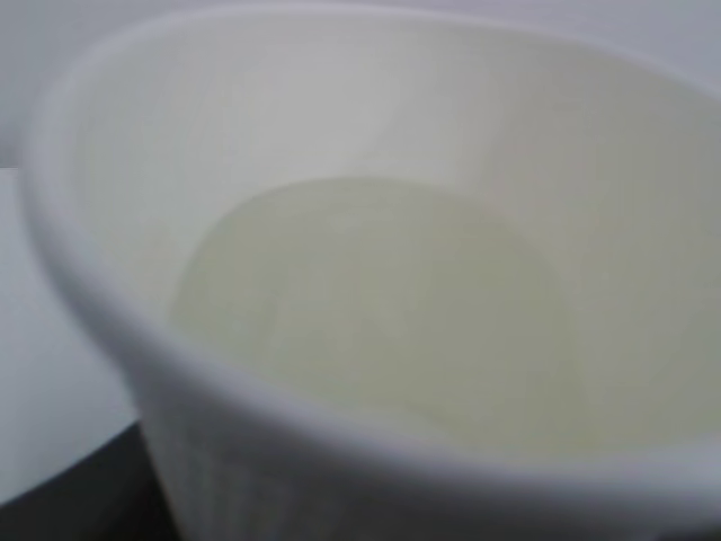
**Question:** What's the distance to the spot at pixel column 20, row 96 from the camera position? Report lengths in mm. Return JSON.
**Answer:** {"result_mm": 256}

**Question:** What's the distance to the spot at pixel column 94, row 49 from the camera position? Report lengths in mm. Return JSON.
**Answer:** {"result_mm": 252}

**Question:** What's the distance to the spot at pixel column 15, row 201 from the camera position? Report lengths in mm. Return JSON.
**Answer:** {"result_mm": 243}

